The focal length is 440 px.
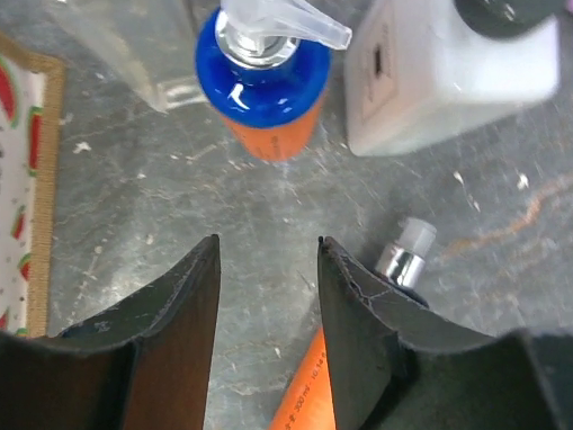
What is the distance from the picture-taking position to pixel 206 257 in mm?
124

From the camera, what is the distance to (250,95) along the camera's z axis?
17.3cm

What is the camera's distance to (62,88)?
302 mm

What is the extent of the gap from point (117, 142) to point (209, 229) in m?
0.089

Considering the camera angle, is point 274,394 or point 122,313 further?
point 274,394

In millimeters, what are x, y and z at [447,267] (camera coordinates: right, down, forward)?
(115, 37, 318)

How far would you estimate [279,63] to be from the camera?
154 mm

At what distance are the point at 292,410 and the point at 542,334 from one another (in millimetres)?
261

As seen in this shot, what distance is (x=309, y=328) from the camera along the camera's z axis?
12.32 inches

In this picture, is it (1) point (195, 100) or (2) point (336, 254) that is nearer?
(2) point (336, 254)

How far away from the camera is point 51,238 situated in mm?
301

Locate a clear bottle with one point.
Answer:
(121, 11)

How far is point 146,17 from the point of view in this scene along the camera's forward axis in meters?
0.179

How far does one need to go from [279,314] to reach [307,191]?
3.49 inches

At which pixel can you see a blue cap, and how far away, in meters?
(262,78), 0.164 meters

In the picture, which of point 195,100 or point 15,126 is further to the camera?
point 195,100

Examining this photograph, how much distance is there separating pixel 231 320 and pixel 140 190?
111 millimetres

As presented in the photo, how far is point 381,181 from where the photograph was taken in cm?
31.5

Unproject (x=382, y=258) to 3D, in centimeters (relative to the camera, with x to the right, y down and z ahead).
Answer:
(6.7, 3.0, 31.0)
